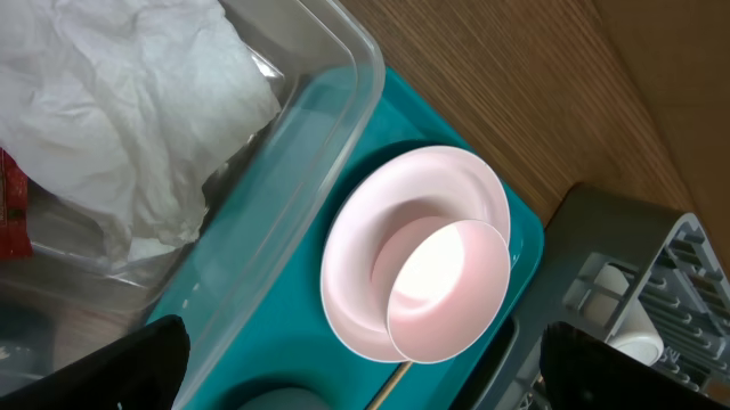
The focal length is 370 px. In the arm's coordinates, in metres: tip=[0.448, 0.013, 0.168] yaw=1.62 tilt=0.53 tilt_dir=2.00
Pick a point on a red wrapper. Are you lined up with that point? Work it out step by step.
Red wrapper: at (18, 183)
Going straight down, the gripper lands at: (245, 202)
Gap right in the picture ≈ -0.103 m
Gap up in the picture ≈ 0.020 m
Picture right, in the arm's axes = (cos(yaw), sin(yaw)) = (cos(1.62), sin(1.62)) = (-0.049, 0.999)
Picture up, in the arm's axes = (-sin(yaw), cos(yaw)) = (-0.999, -0.049)
Move = gap right × picture right + gap up × picture up = -0.103 × (-0.049, 0.999) + 0.020 × (-0.999, -0.049) = (-0.015, -0.104) m
Goal = tip + move = (0.448, 0.013) + (-0.015, -0.104) = (0.433, -0.091) m
Distance to move = √((-0.015)² + (-0.104)²) = 0.105 m
Lined up (within 0.02 m)? 0.105 ≥ 0.02, so no
